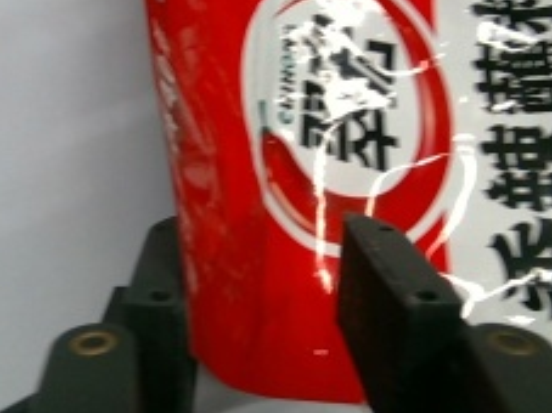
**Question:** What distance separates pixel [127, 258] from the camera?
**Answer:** 4.9 inches

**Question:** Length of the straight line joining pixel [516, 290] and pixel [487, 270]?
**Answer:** 0.3 inches

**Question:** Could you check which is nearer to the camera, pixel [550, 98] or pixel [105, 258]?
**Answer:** pixel [105, 258]

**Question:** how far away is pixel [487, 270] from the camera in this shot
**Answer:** 5.4 inches

